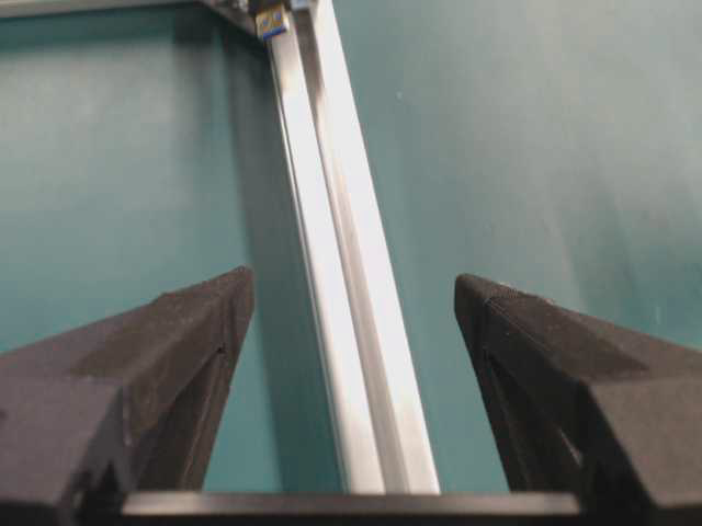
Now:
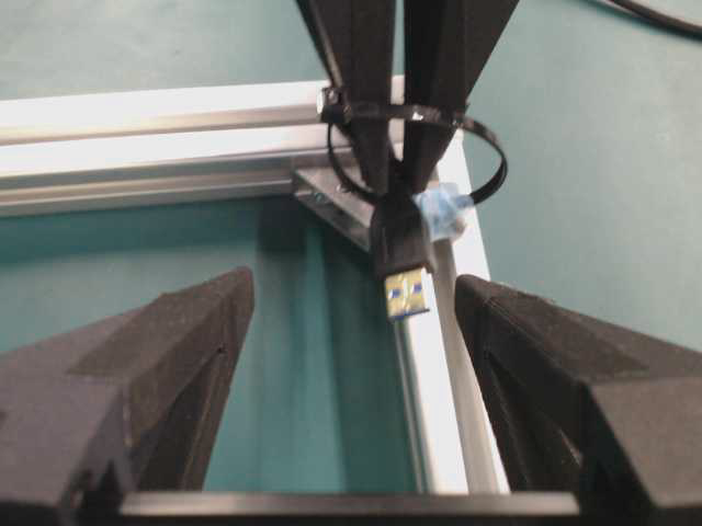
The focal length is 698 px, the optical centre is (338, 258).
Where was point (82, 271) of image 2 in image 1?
[38, 56]
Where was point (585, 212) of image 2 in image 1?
[422, 12]
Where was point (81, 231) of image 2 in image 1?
[35, 30]
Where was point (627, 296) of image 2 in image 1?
[452, 66]
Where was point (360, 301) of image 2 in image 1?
[251, 73]
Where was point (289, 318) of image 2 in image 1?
[197, 84]
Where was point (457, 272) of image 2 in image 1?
[316, 30]
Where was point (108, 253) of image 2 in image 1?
[57, 44]
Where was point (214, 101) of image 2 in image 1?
out of view
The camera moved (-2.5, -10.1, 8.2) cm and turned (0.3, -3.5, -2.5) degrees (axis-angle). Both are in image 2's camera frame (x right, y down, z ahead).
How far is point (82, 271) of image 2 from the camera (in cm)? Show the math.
In image 1: (38, 56)
Lens distortion: small
With the camera's turn undone = (38, 56) rotated by (-0.3, 3.5, 2.5) degrees = (96, 53)
Shift in y = 53 − 271 = -218 px
Pixels from centre = 53 − 258 = -205 px
Depth = (focal length × move down − pixels from centre × move ahead) ÷ shift = (698 × (-10.1) − (-205) × 8.2) ÷ (-218) = (-7049.8 − (-1681)) ÷ (-218) = -5368.8 ÷ (-218) = 24.6 cm
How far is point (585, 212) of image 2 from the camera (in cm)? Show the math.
In image 1: (422, 12)
Lens distortion: small
With the camera's turn undone = (422, 12) rotated by (-0.3, 3.5, 2.5) degrees = (476, 19)
Shift in y = 19 − 212 = -193 px
Pixels from centre = 19 − 258 = -239 px
Depth = (focal length × move down − pixels from centre × move ahead) ÷ shift = (698 × (-10.1) − (-239) × 8.2) ÷ (-193) = (-7049.8 − (-1959.8)) ÷ (-193) = -5090 ÷ (-193) = 26.4 cm
